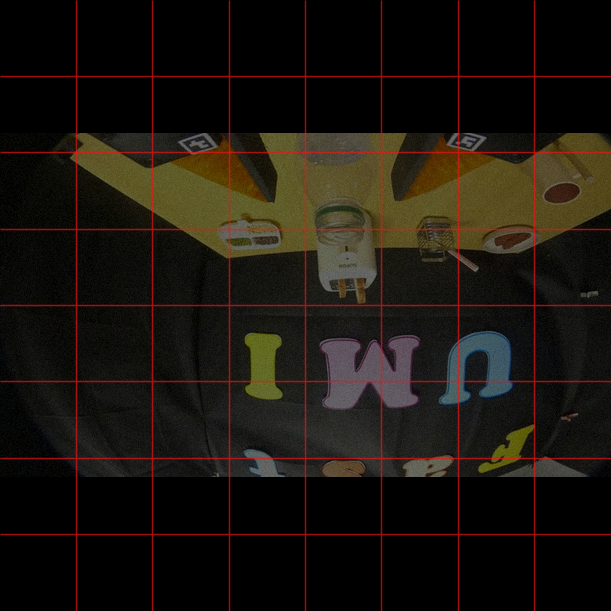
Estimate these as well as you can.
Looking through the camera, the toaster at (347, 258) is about 0.433 m away.
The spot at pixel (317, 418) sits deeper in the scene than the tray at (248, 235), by 0.248 m.
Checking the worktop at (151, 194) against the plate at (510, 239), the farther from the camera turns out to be the plate.
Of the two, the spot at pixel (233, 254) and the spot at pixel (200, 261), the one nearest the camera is the spot at pixel (233, 254).
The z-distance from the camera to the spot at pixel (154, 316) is 0.793 m.
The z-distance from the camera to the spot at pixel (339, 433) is 0.750 m.
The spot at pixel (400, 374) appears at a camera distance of 0.713 m.
